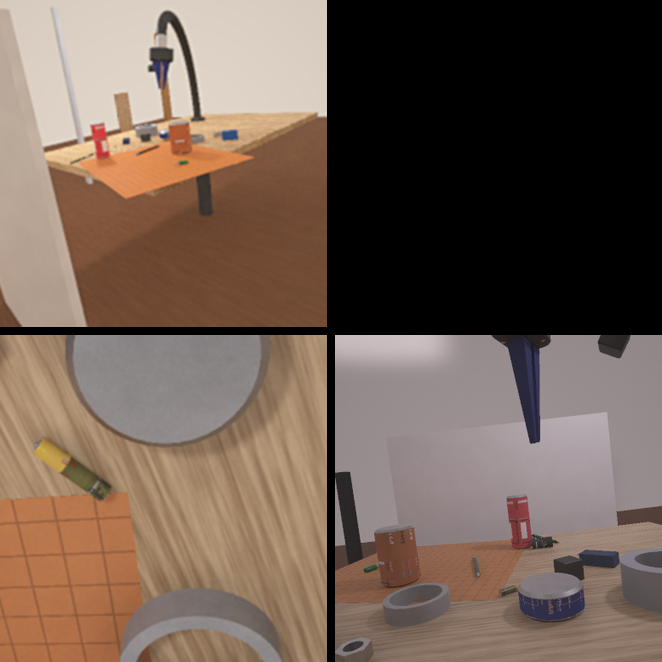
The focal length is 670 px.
depth offset the battery near (71, 469) relative to the can near (168, 349): 5.9 cm
shallower of the surface at (199, 394) and the surface at (275, 469): the surface at (199, 394)
farther target (the surface at (258, 401), the surface at (31, 609)): the surface at (31, 609)
estimated depth of the surface at (61, 386): 32.4 cm
the surface at (321, 633) z-depth: 39.9 cm
the surface at (198, 497) distance to camera: 35.4 cm
straight-line distance the battery near (71, 469) to the can near (168, 349): 8.9 cm
the surface at (61, 386) ↔ the surface at (199, 394) distance: 7.5 cm
